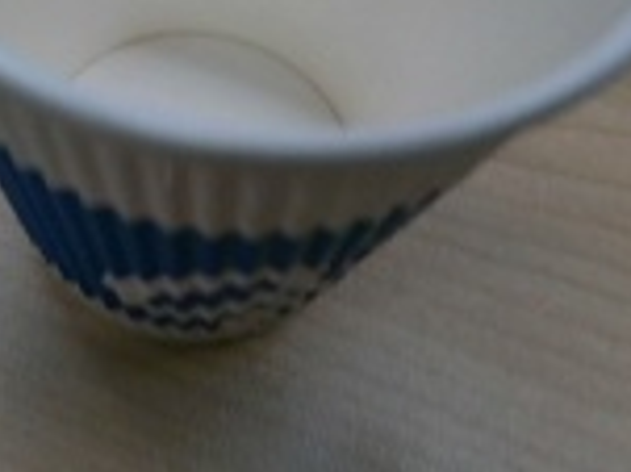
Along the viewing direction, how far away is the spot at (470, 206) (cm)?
16.8 centimeters.
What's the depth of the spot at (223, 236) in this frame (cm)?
8.8 centimeters.
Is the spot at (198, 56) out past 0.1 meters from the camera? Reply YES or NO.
YES.
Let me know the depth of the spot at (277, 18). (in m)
0.157 meters.
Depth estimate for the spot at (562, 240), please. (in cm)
16.9 centimeters.
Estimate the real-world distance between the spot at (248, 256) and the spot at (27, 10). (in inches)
2.6 inches.
